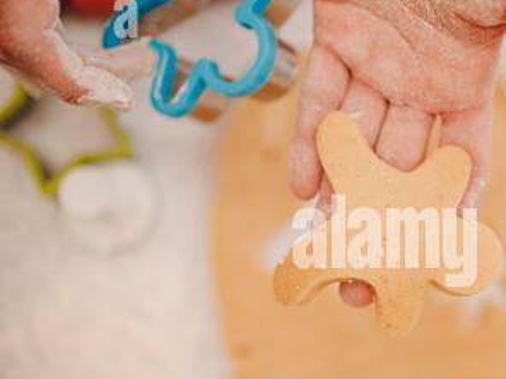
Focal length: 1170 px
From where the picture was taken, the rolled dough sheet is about 63.5 cm away.
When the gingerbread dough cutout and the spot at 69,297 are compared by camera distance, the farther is the spot at 69,297.
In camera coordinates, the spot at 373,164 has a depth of 50.0 cm.
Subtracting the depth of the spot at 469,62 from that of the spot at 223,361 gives 13.8 cm.
